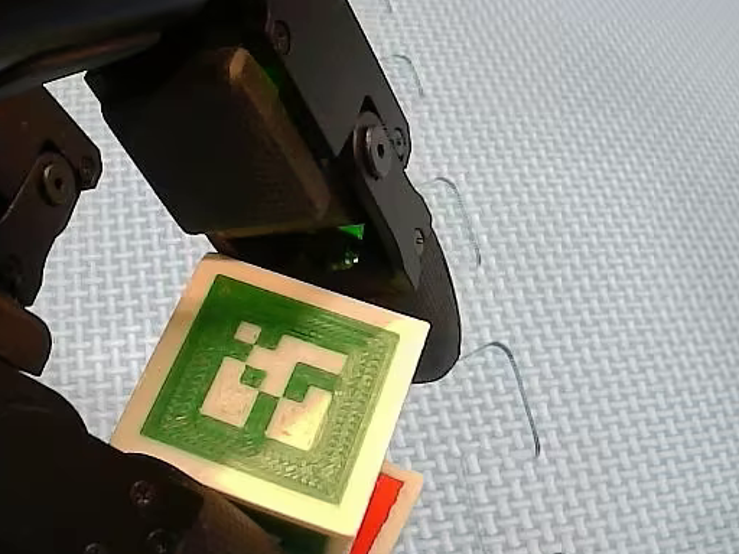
Query: Is point 433,15 out past 600 mm from the camera? (Y/N)
Result: N.
Query: Point 562,39 nearer to the lens than point 578,423? (Y/N)
Result: N.
Query: Tell me which of point 475,527 and point 692,231 is more distant from the lens.
Result: Point 692,231.
Query: Point 651,387 — depth?
Result: 232 mm.
Query: What's the distance from my viewpoint to point 140,208?
Result: 240 mm.
Query: Length of the straight line joining point 475,527 and point 562,39?
Result: 197 mm.
